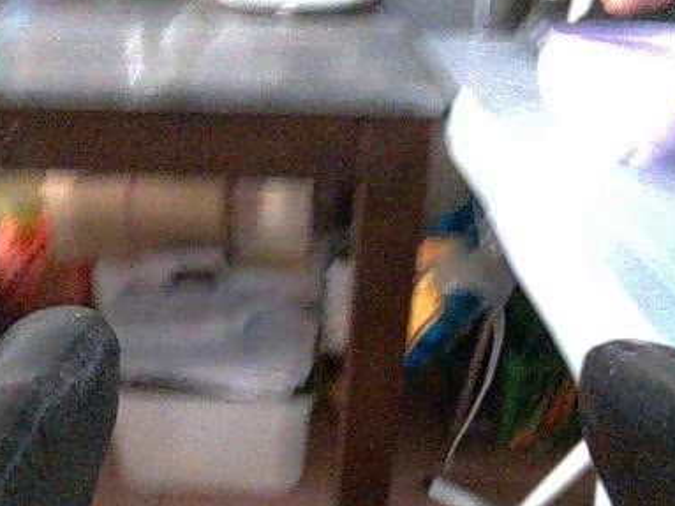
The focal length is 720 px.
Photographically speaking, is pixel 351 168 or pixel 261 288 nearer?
pixel 351 168

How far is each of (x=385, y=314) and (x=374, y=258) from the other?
2.66 inches

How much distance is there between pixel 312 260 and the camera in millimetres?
1223

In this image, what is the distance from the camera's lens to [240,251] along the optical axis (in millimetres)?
1203

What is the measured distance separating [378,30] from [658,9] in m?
0.311

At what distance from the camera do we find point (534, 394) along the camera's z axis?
3.686 ft

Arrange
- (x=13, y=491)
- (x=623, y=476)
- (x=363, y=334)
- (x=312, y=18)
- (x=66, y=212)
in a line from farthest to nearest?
1. (x=66, y=212)
2. (x=312, y=18)
3. (x=363, y=334)
4. (x=623, y=476)
5. (x=13, y=491)

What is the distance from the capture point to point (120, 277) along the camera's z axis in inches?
45.44

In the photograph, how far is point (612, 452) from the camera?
3.67 inches

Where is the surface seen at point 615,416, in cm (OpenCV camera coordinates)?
(3.6, 2.2, 9.3)

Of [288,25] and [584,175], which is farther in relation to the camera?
[288,25]

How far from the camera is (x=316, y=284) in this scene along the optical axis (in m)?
1.167

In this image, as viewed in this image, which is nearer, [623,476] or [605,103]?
[623,476]

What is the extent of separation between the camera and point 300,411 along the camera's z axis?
1.016 metres

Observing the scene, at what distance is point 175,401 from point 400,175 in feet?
1.758

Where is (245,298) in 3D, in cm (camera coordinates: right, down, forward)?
(-14.3, 7.3, 111.5)

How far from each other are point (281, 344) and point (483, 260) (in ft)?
1.022

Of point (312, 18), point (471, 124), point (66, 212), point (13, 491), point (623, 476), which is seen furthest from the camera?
point (66, 212)

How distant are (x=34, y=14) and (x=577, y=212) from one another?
0.742 m

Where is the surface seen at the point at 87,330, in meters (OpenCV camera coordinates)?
(-0.032, 0.010, 0.090)

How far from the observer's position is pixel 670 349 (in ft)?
0.310

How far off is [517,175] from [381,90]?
7.82 inches

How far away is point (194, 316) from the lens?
1.072 meters
